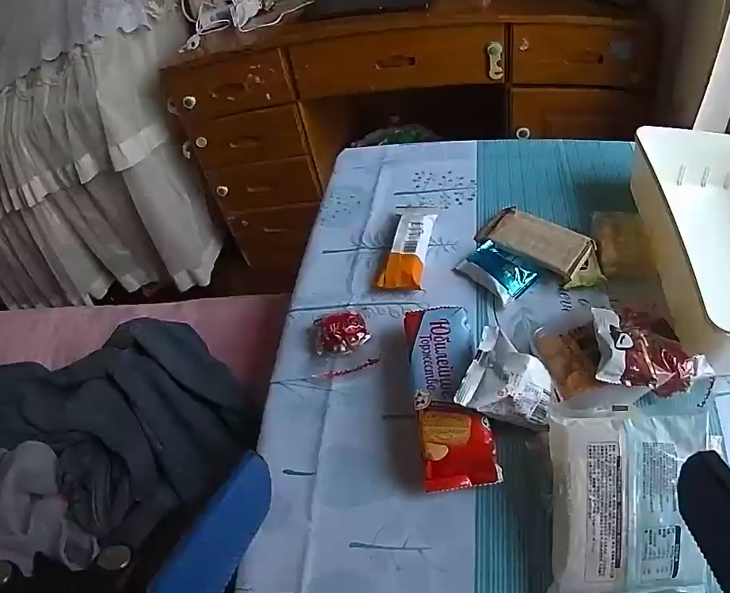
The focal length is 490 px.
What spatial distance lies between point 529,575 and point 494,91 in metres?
1.011

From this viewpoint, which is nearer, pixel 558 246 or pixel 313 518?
pixel 313 518

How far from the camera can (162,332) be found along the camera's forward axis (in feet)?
2.053

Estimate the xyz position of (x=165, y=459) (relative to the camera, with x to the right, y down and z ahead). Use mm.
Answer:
(-257, 194, 548)

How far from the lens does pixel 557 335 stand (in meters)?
0.410

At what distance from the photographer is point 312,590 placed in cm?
34.5

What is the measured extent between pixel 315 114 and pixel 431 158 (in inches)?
26.36

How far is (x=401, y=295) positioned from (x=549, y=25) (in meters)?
0.744

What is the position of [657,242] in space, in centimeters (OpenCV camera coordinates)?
(31.0, -6.2, 45.3)

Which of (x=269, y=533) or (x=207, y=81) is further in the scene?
(x=207, y=81)

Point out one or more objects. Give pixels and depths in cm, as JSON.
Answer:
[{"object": "red packet", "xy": [457, 450], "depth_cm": 35.9}, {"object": "teal packet", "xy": [500, 271], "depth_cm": 48.5}, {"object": "small table", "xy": [362, 556], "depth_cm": 35.6}, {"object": "orange bar", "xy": [405, 248], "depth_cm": 53.4}]

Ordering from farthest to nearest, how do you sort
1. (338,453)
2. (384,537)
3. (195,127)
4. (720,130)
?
1. (195,127)
2. (720,130)
3. (338,453)
4. (384,537)

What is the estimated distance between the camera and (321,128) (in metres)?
1.279

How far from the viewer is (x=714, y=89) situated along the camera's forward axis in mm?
661

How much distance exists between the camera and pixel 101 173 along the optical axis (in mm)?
1207

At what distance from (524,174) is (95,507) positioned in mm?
723

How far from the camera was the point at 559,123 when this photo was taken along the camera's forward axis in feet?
3.424

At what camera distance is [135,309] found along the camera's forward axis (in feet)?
2.647
